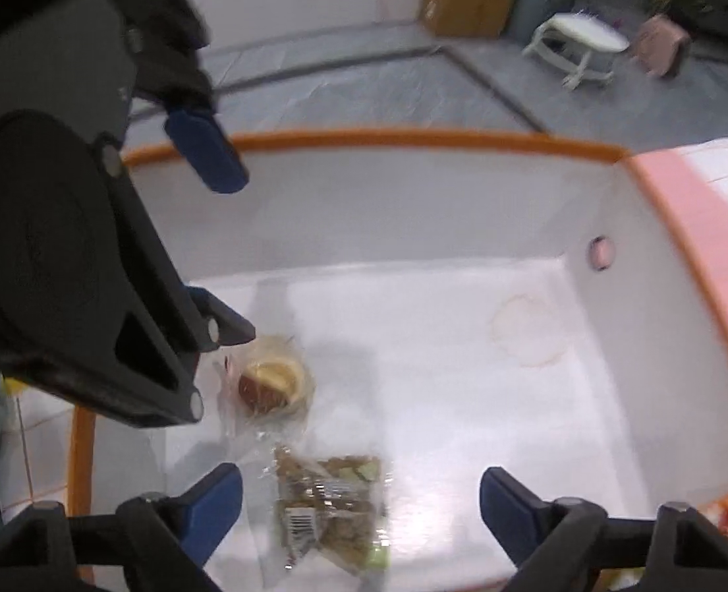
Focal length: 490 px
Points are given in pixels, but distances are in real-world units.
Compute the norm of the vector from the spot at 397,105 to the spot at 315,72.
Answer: 23.3 cm.
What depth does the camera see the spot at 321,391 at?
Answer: 23.8 cm.
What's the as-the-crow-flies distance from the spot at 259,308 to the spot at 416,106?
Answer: 90.4 cm.
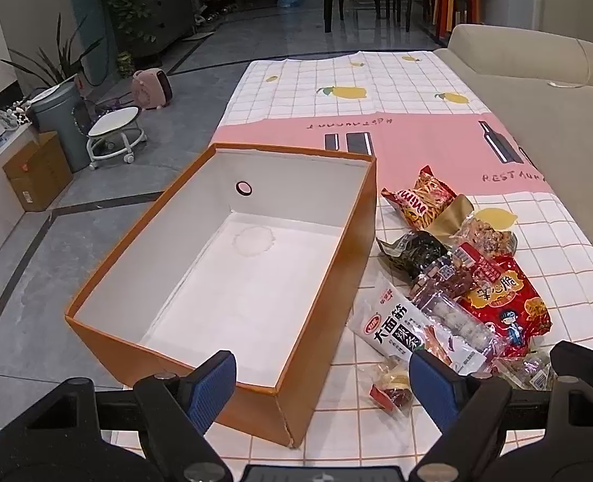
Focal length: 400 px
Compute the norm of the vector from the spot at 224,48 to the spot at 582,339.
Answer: 298.7 cm.
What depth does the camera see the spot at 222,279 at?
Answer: 42.5 cm.
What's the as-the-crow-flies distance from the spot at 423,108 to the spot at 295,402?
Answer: 61.1 cm.
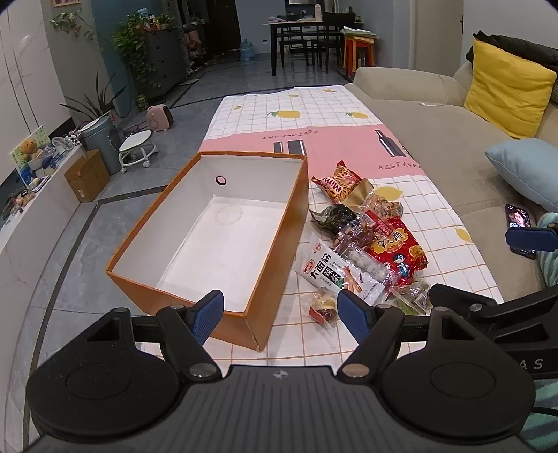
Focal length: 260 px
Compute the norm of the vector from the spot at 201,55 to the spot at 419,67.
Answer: 366.3 cm.
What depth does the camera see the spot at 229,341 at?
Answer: 31.5 cm.
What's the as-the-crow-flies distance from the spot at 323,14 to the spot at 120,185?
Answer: 268.2 cm.
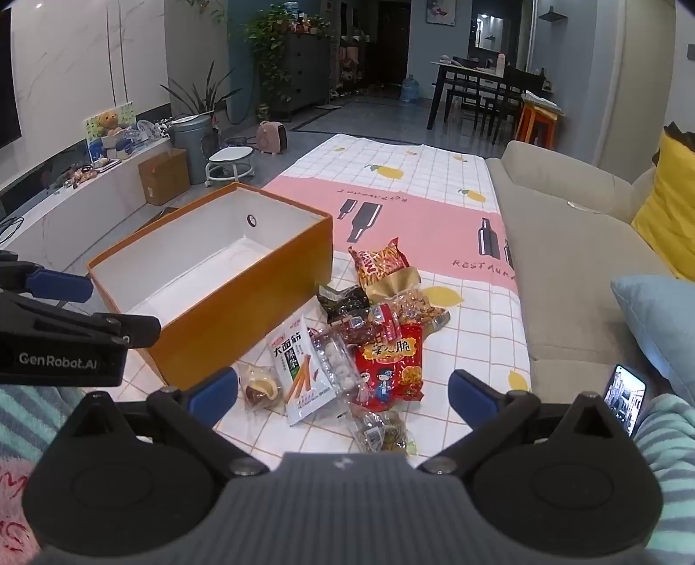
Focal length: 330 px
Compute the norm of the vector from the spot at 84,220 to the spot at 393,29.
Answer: 486.3 cm.
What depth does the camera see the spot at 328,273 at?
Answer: 48.6 cm.
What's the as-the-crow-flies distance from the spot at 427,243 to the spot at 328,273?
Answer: 18.8 cm.
